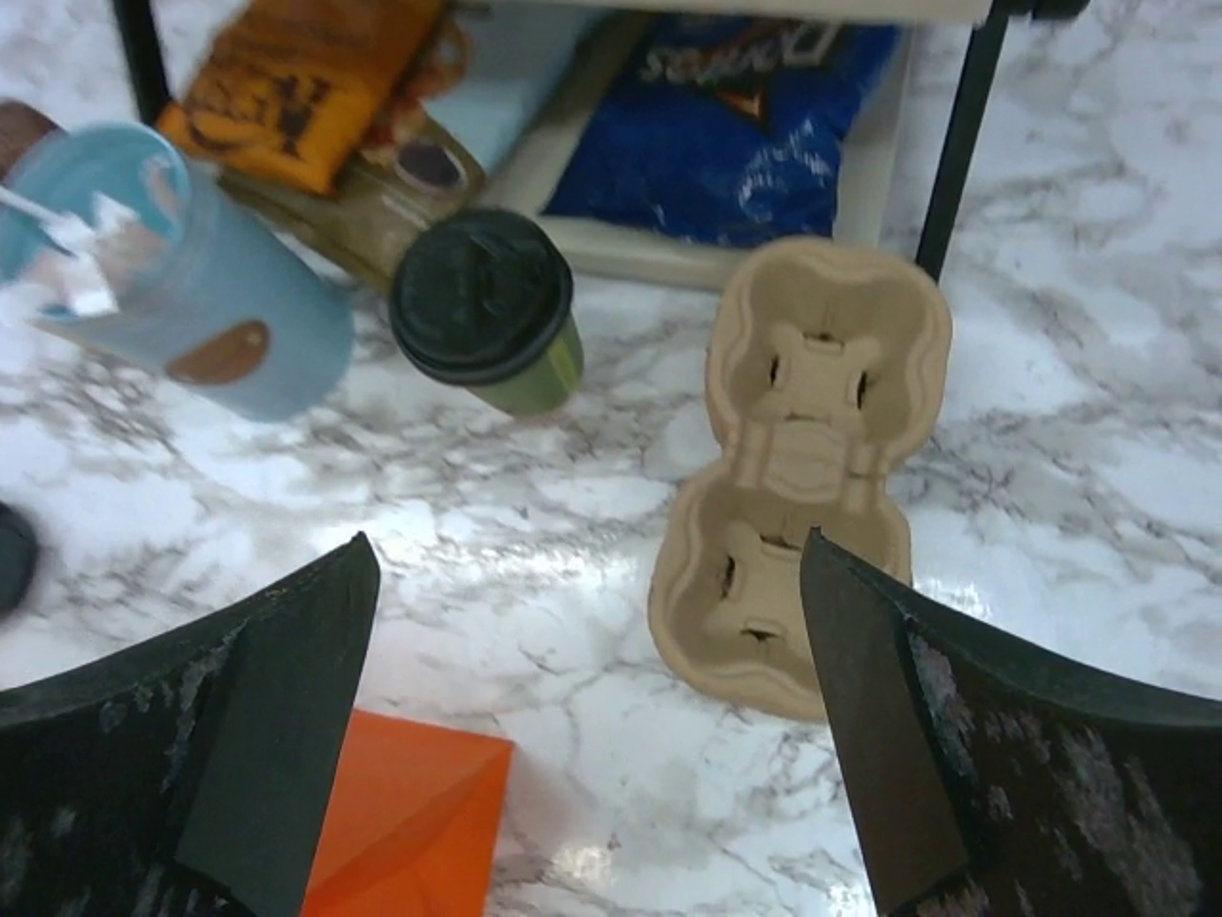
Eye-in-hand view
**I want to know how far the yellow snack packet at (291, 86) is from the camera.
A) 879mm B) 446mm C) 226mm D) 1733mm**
B

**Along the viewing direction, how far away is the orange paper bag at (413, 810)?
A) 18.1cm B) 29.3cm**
B

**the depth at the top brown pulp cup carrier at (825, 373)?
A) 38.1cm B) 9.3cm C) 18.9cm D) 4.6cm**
A

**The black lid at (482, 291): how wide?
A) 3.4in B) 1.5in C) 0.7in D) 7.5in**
A

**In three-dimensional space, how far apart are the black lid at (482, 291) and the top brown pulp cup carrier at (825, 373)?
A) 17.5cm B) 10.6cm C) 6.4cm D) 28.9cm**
A

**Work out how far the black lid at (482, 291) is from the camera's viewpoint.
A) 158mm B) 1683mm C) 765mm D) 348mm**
D

